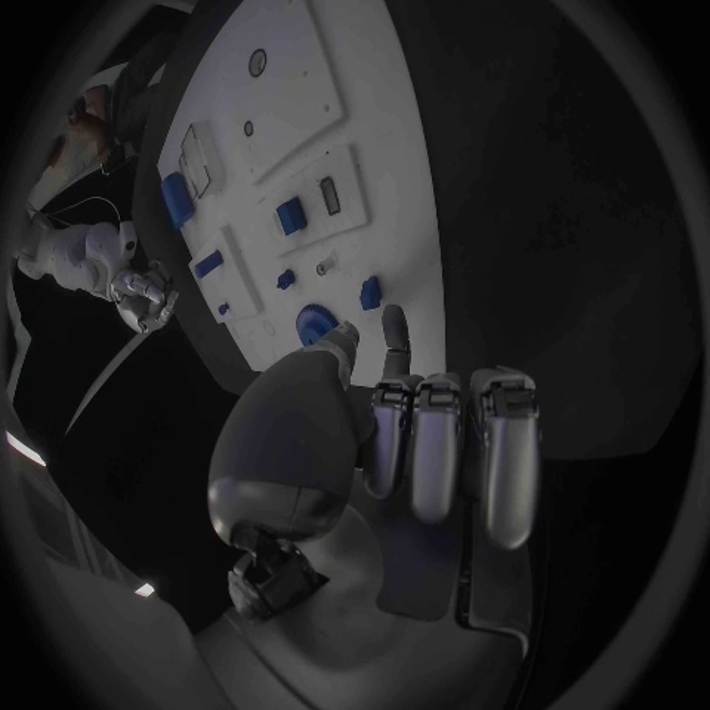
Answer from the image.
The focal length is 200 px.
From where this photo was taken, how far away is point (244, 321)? Roughly 12.2 in.
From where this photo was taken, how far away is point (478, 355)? Roughly 7.0 in.
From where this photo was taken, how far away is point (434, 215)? Roughly 5.0 in.
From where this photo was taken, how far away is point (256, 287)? Roughly 9.8 in.
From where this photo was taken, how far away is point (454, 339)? Roughly 7.1 in.
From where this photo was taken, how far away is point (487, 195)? Roughly 4.2 in.
